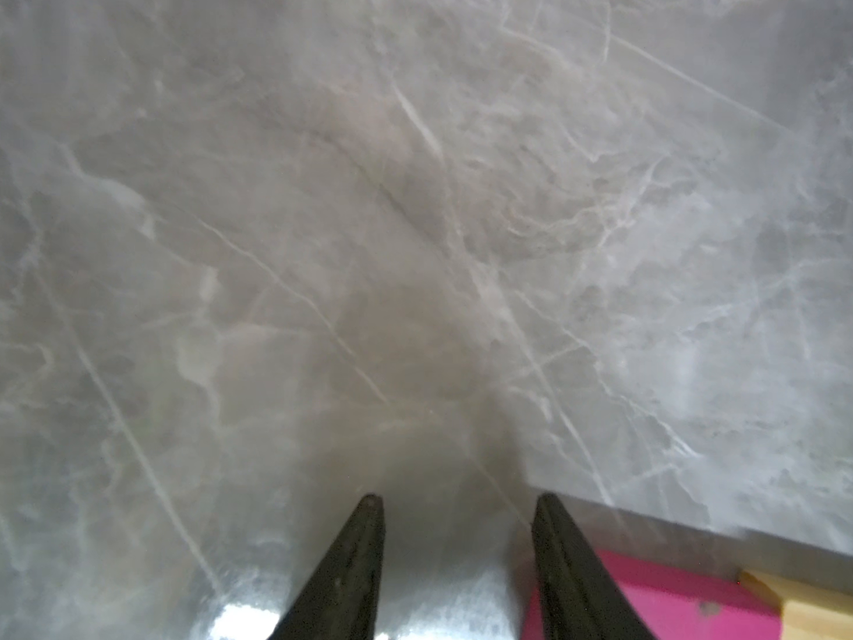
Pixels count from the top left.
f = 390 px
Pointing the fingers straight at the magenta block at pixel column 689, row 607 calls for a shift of 2.2 inches right and 0.7 inches down.
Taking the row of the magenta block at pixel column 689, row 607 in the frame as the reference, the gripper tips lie above it.
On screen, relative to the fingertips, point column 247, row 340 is higher.
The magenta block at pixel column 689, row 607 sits 3.7 inches from the camera.
